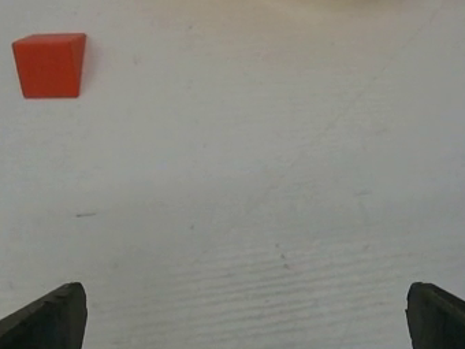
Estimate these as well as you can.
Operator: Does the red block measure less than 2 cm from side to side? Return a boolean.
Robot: False
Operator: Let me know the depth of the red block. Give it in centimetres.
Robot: ~26.8 cm
